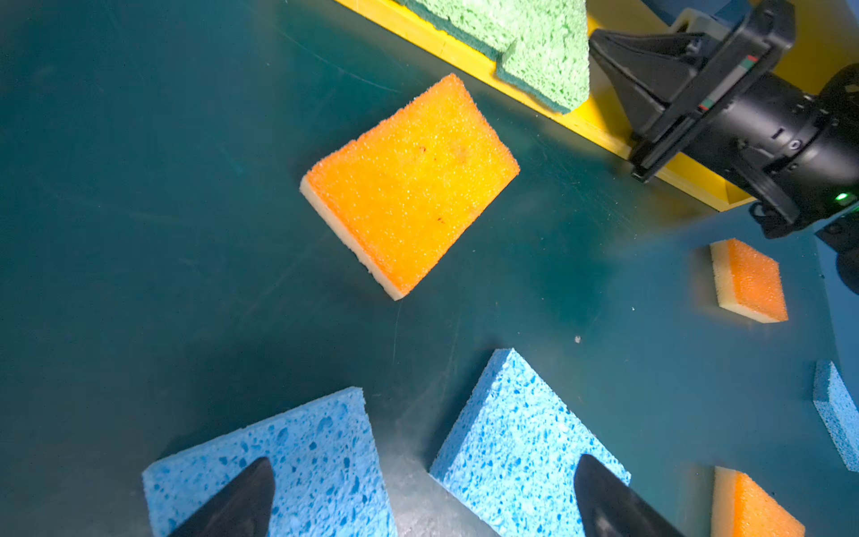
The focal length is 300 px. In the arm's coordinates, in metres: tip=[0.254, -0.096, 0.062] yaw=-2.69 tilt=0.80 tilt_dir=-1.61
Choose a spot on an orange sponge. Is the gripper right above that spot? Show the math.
Orange sponge: at (408, 186)
Going straight down, the gripper lands at: (377, 436)
Error right in the picture ~ 0.009 m
Error up in the picture ~ 0.109 m
Picture right, in the arm's axes = (cos(yaw), sin(yaw)) = (cos(-2.69), sin(-2.69)) = (-0.900, -0.436)
Picture up, in the arm's axes = (-sin(yaw), cos(yaw)) = (0.436, -0.900)
Move = error right * picture right + error up * picture up = 0.009 * (-0.900, -0.436) + 0.109 * (0.436, -0.900) = (0.039, -0.102) m
Goal = tip + move = (0.254, -0.096) + (0.039, -0.102) = (0.293, -0.198) m
Length of the move = sqrt(0.039**2 + (-0.102)**2) = 0.109 m
Lined up (within 0.02 m)? 0.109 >= 0.02, so no
